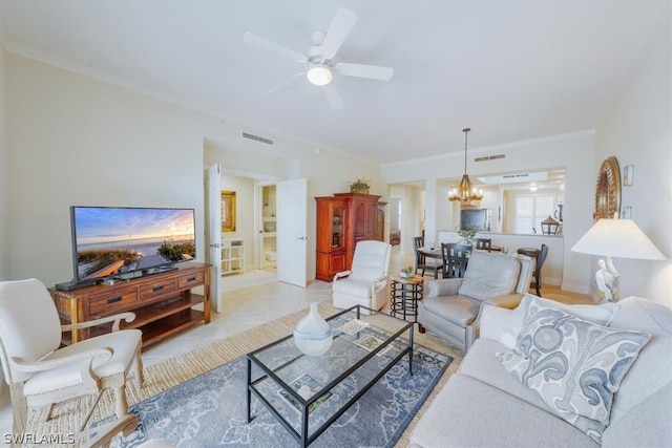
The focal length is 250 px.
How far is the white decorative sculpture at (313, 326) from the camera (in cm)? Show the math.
Edge pixels: (313, 302), (313, 356)
Real size ≈ 36.7 cm
Apparent size = 356 - 302 = 54 px
Depth = focal length · real size / apparent size = 250 · 36.7 / 54 = 169.9 cm
